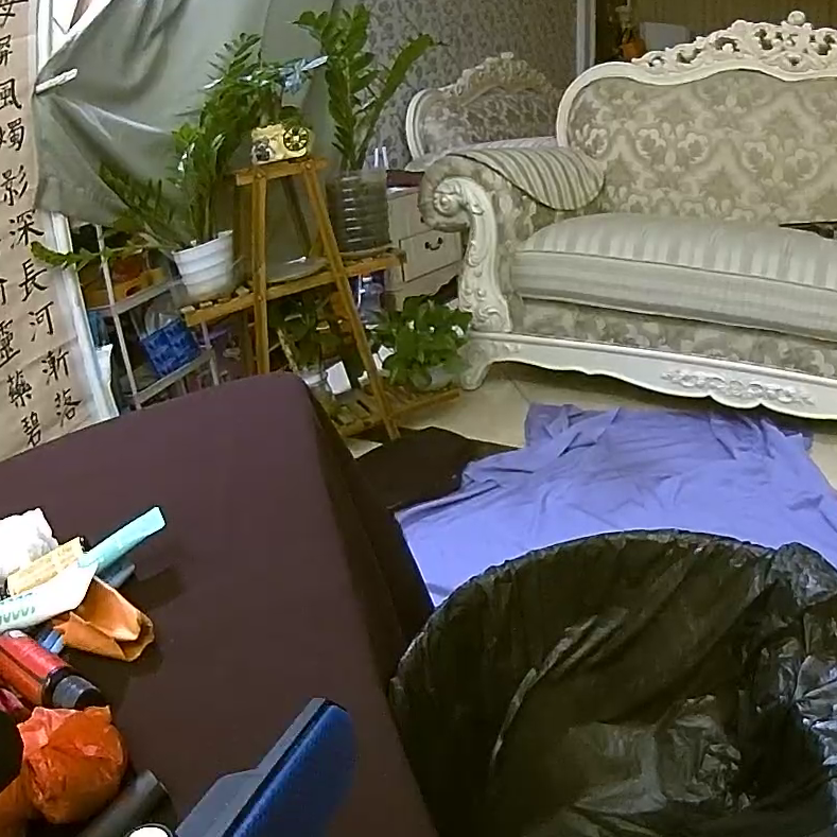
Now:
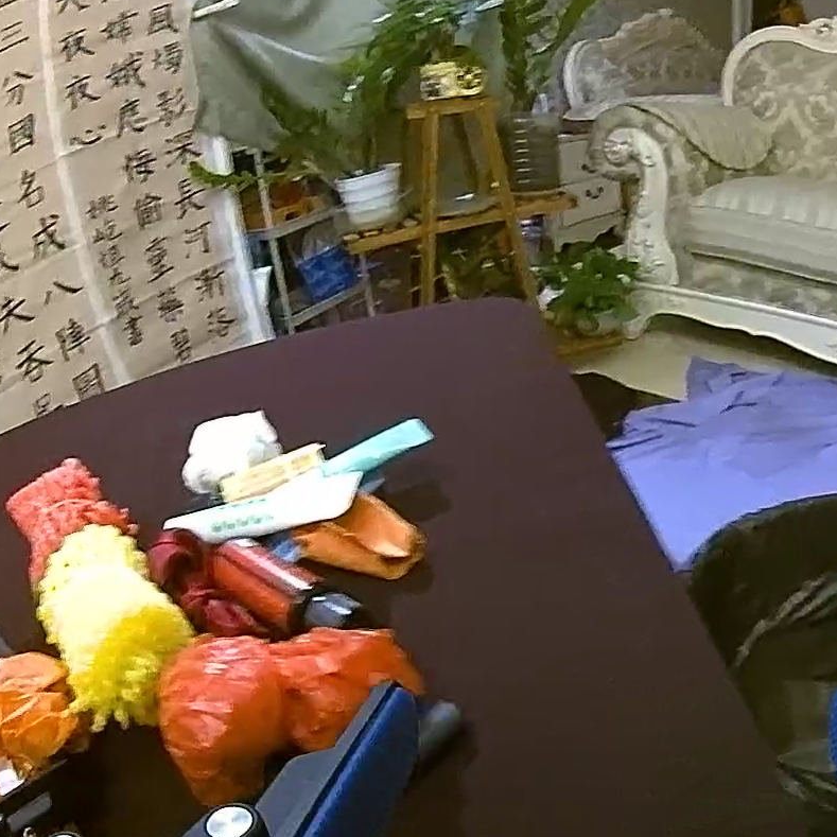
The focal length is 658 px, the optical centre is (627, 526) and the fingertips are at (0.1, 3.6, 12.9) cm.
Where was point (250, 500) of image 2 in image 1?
[23, 593]
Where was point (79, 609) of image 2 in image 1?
out of view
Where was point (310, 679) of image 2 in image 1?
[34, 752]
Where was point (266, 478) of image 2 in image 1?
[40, 572]
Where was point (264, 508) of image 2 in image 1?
[30, 602]
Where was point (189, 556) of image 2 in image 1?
out of view
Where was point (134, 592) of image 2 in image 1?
out of view
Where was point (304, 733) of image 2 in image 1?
[42, 800]
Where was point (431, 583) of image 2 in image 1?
[160, 664]
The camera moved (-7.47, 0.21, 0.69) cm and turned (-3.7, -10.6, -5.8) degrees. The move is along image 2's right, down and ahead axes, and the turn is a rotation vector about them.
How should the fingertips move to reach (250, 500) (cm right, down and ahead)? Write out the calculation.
Match in image 1: (23, 593)
Lens distortion: too large to triangulate
Depth by eye ≈ 23.0 cm
Right of the camera ≈ -14.9 cm
Down from the camera ≈ -1.0 cm
Offset = (right, down, depth) - fingertips = (-14.9, -1.0, 23.0) - (0.1, 3.6, 12.9) = (-15.0, -4.6, 10.1) cm
Is that point where the fingertips would close? no
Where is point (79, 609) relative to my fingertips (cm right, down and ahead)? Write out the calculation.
Match in image 1: out of view, so can't triangulate
Depth by eye ≈ 15.7 cm
Right of the camera ≈ -17.9 cm
Down from the camera ≈ 2.7 cm
Offset = (right, down, depth) - fingertips = (-17.9, 2.7, 15.7) - (0.1, 3.6, 12.9) = (-18.0, -0.9, 2.8) cm
Is that point where the fingertips would close? no
